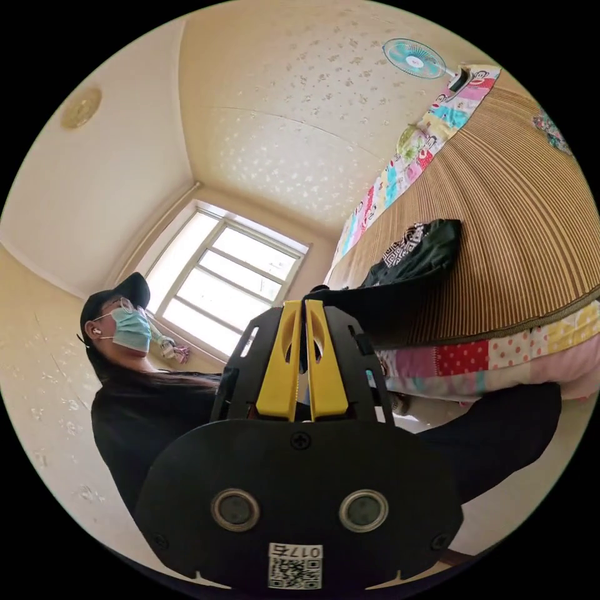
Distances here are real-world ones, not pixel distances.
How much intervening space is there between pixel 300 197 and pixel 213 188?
1.403 metres

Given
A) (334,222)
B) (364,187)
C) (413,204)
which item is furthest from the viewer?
(334,222)

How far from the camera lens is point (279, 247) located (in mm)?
2363

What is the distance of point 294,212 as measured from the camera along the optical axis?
83.97 inches

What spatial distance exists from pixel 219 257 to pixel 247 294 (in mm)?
671

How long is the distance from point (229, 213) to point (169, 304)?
4.896ft

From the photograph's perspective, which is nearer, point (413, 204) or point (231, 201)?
point (413, 204)

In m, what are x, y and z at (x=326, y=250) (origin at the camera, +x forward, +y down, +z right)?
(2.279, -0.762, 0.406)

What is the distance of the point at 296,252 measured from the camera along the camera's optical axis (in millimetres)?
2357

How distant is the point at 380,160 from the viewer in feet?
3.648

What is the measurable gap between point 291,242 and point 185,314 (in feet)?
5.467

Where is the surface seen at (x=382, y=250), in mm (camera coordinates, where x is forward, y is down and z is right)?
(772, -275, 420)

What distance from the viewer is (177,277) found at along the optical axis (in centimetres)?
197.0

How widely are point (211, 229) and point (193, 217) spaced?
43.5 cm

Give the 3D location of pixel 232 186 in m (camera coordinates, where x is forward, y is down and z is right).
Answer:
(2.001, -1.667, -0.899)

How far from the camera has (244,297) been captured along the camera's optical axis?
213.5 centimetres

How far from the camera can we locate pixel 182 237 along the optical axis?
83.59 inches

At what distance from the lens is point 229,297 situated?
2.098 metres

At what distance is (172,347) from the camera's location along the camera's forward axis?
1526 millimetres

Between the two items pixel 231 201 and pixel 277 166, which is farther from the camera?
pixel 231 201

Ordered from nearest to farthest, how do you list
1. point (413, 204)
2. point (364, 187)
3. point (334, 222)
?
point (413, 204) < point (364, 187) < point (334, 222)

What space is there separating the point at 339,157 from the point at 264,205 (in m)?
1.273

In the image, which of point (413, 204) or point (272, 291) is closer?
point (413, 204)
